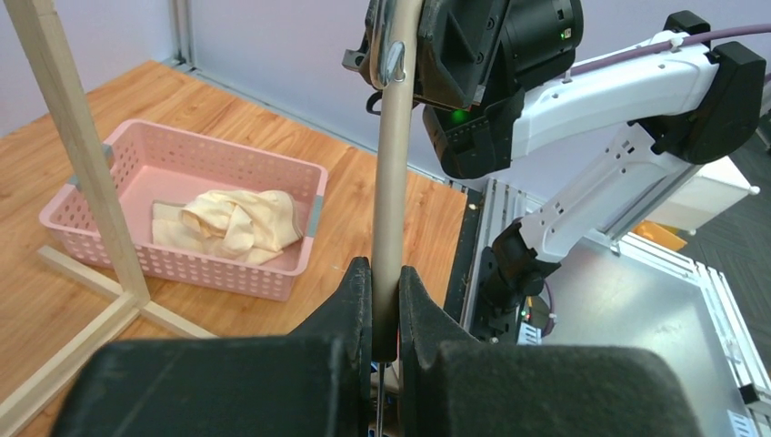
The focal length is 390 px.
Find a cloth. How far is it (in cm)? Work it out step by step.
Location: (236, 225)
Opposite edges: (152, 227), (298, 227)
Size in the image = 298 - 152 = 146 px
True size: about 19.7 cm
Depth = focal length * true size / size in the image = 390 * 19.7 / 146 = 52.6 cm
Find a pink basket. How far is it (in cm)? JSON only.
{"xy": [172, 164], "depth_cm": 61.0}
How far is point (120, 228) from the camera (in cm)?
35.4
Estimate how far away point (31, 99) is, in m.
0.591
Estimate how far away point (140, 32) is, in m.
0.737
